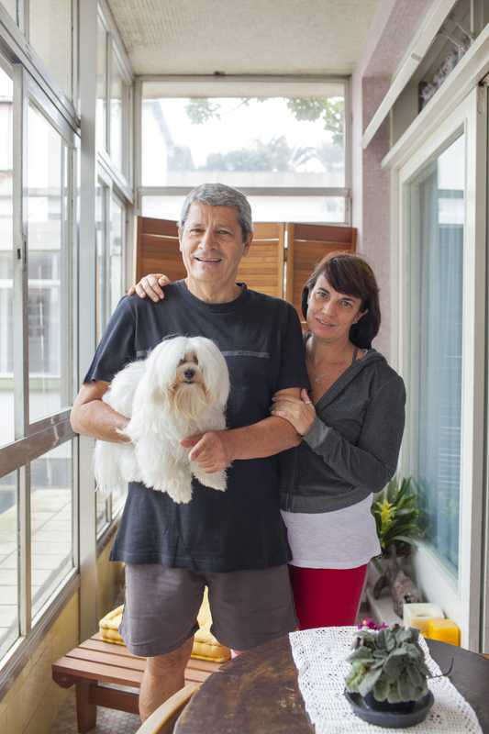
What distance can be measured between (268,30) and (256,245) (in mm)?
1338

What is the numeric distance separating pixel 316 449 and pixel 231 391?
28cm

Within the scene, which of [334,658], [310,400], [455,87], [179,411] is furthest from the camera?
[455,87]

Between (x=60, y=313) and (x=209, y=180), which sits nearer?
(x=60, y=313)

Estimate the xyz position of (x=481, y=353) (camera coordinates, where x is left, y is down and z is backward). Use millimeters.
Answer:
(-988, -56, -2850)

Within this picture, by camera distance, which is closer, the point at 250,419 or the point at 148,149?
the point at 250,419

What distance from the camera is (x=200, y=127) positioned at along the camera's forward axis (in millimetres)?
5031

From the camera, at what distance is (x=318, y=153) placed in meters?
5.03

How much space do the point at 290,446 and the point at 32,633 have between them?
147 cm

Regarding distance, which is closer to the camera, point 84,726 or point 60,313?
point 84,726

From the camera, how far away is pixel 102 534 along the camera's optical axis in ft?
13.2

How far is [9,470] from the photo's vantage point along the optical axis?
7.49 ft

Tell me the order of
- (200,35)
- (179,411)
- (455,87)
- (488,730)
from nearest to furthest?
(488,730)
(179,411)
(455,87)
(200,35)

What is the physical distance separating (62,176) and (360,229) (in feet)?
6.92

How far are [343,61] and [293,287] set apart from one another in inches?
67.8

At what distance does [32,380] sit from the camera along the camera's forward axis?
110 inches

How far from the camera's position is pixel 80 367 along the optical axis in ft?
11.5

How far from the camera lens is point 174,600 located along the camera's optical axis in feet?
5.68

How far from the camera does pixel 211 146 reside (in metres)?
5.03

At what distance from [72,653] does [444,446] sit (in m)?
2.00

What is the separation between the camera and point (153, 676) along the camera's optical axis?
5.97 ft

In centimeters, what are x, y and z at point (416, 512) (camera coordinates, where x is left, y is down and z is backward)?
(-97, 82, -384)

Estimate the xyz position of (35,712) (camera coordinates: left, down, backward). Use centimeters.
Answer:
(78, 129, -255)
